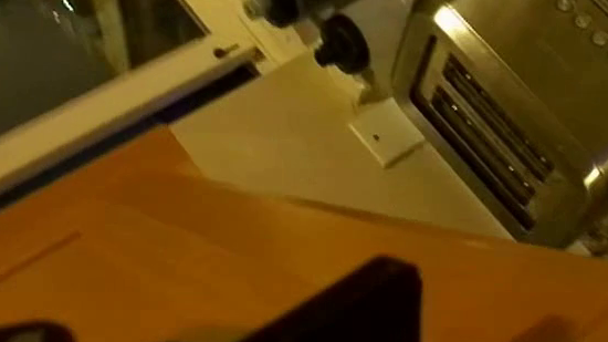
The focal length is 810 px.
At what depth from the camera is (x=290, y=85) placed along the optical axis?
36.72 inches

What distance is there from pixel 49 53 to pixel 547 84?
0.692 metres

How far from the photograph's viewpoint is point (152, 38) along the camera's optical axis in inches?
42.93

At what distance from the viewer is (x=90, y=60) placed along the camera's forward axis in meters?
1.103

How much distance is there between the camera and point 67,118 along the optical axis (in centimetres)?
96.9

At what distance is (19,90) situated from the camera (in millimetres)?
1084

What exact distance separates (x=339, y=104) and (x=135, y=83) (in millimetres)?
245

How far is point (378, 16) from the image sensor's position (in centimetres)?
84.8

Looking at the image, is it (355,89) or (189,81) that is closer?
(355,89)

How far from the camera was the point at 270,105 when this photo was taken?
91.9 cm

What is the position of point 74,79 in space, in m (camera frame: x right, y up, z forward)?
(-0.287, 0.117, 1.087)

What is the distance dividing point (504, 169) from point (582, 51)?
0.450 ft

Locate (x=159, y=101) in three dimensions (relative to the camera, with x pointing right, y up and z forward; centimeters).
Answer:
(-16.4, 8.1, 98.0)

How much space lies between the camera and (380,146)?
90.0cm

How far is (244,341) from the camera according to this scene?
114 mm

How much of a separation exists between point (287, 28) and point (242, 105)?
12.2 cm

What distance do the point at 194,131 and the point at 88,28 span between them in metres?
0.320

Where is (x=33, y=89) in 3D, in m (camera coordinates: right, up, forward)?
(-0.335, 0.104, 1.084)

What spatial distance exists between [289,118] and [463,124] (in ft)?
0.705
